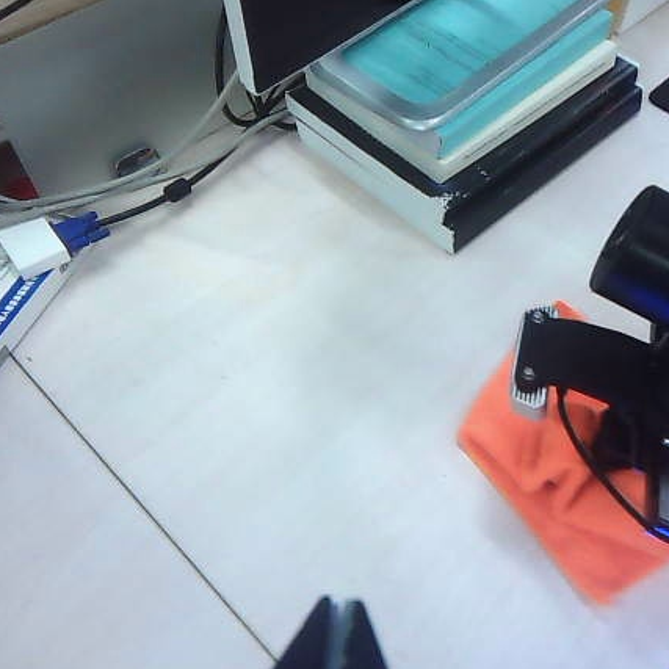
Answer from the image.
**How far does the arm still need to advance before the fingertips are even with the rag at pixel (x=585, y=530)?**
Looking down the gripper's axis, the fingertips are behind the rag at pixel (x=585, y=530) by 0.290 m.

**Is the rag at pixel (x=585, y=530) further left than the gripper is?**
no

